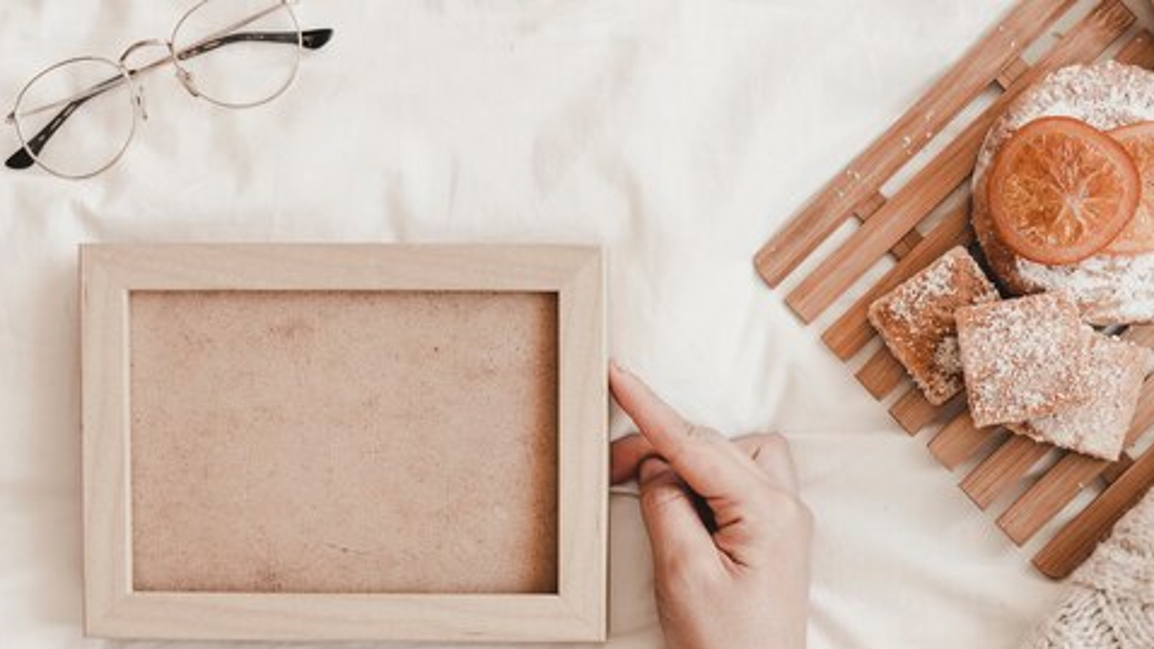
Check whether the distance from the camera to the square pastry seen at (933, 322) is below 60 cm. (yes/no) No.
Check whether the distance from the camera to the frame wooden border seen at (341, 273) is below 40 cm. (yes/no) No.
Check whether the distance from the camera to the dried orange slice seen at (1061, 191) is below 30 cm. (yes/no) No.
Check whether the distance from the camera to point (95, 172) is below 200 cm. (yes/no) Yes.
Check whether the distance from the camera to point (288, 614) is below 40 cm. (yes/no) No.
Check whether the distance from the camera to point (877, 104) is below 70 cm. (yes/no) No.
